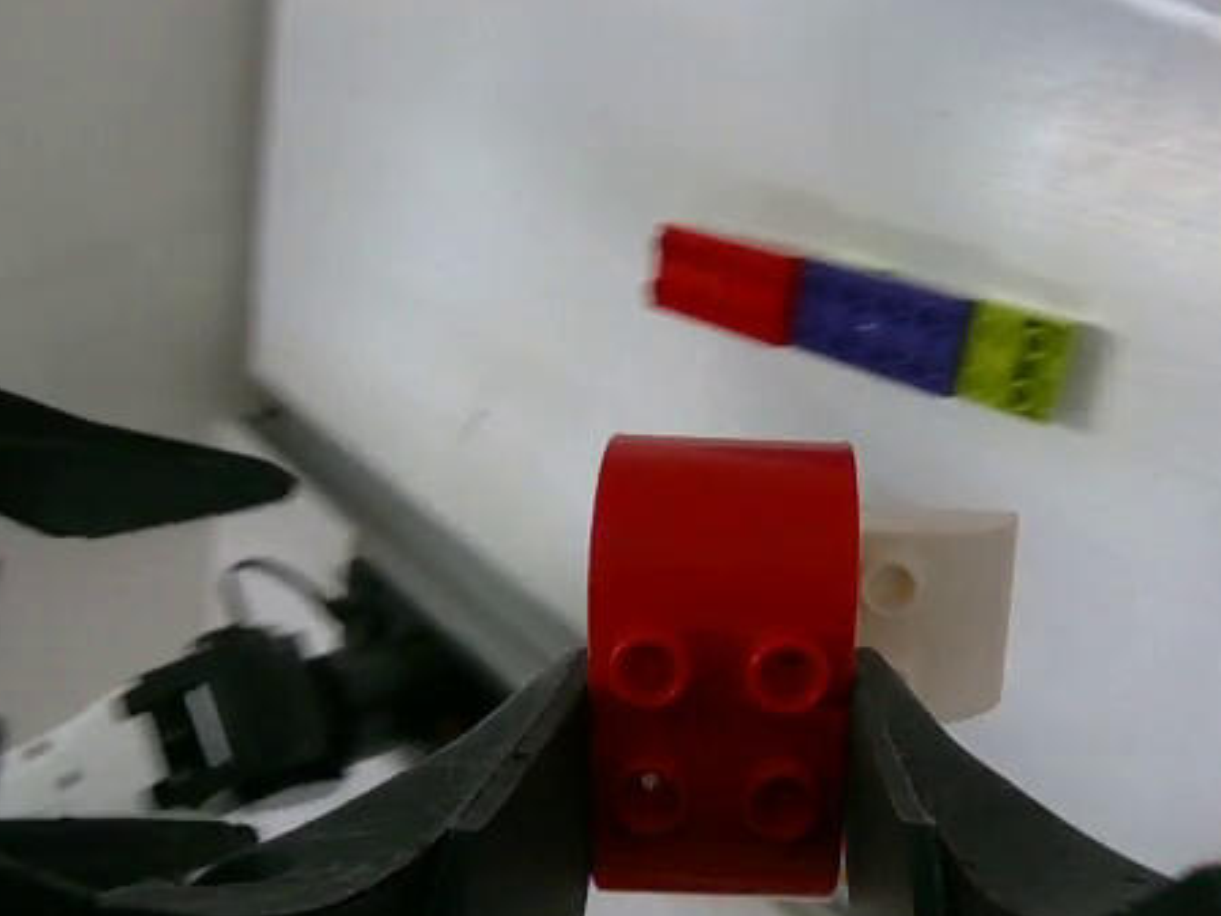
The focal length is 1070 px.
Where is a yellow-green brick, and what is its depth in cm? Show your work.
Pixel: (1021, 349)
Edges: (966, 347), (1063, 373)
Apparent size = √((1063 − 966)² + (373 − 347)²) = 100 px
Actual size ≈ 3.1 cm
Depth = focal length × actual size ÷ apparent size = 1070 × 3.1 ÷ 100 = 33.2 cm
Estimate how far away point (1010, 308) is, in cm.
32.3
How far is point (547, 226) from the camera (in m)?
0.494
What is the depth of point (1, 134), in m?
0.590
